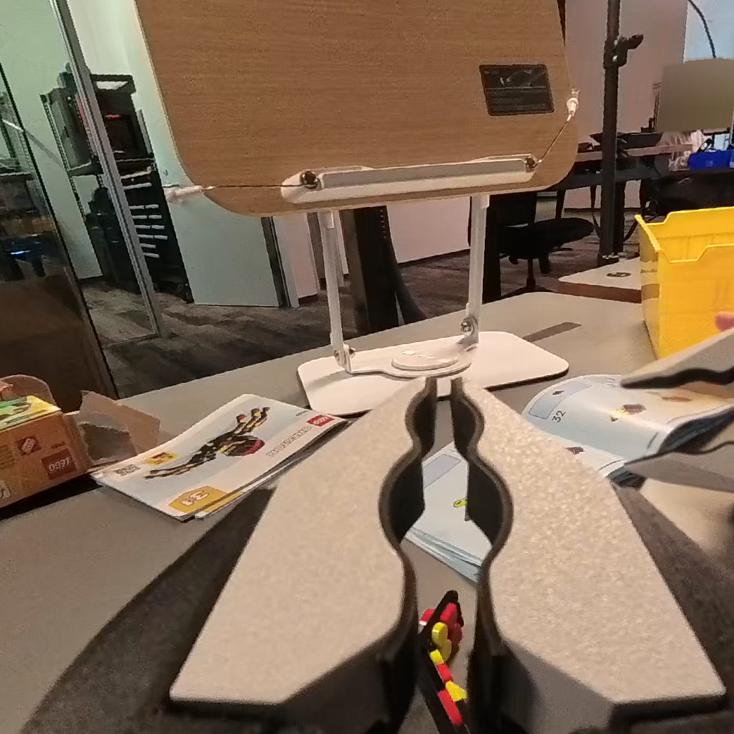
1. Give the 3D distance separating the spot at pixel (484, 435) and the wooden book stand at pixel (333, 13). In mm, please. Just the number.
440
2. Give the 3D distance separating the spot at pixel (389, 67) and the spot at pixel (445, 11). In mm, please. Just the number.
73
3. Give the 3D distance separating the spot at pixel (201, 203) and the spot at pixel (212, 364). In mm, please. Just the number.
1862
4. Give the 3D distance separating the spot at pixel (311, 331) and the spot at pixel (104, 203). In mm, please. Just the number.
2541
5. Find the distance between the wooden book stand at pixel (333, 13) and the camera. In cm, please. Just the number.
45.7
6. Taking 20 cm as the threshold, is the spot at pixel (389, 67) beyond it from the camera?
yes
